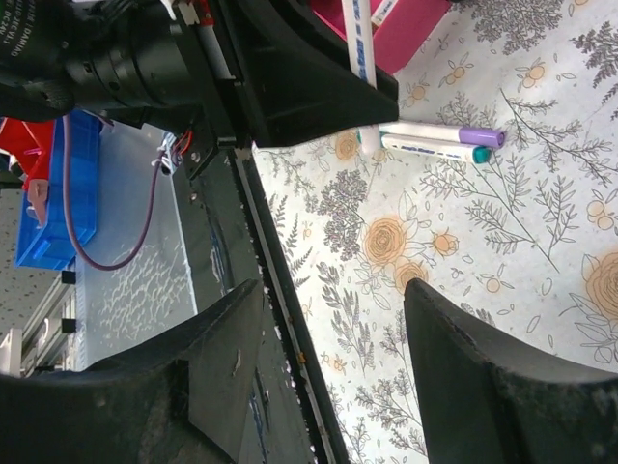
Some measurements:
Point (160,398) sits 6.6 centimetres from the camera.
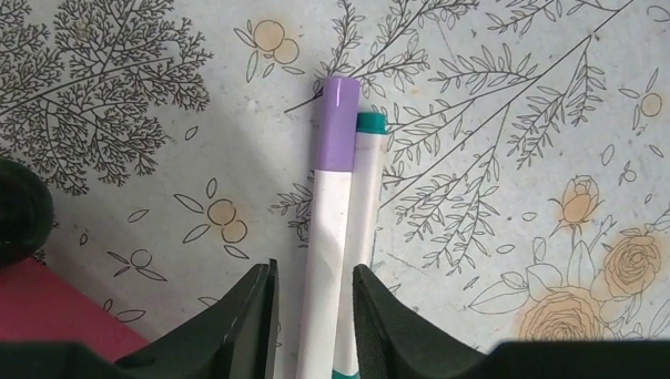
Point (429,267) sits 18.2 centimetres from the camera.
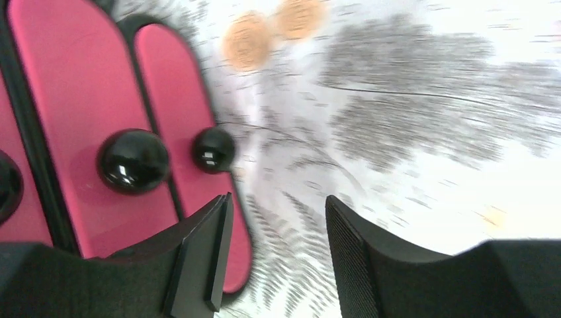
Point (159,248) sits 7.6 centimetres from the camera.
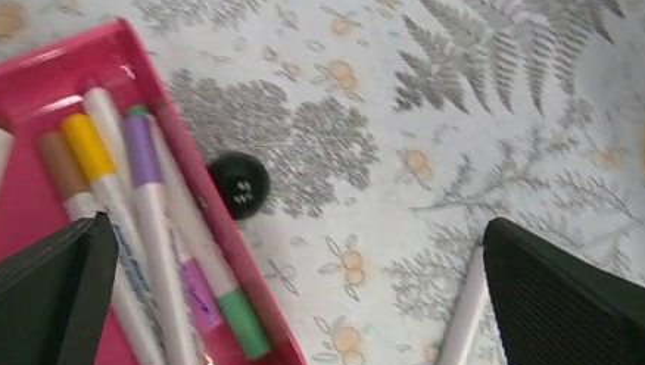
Point (405,184) sits 32.0 centimetres from the camera.
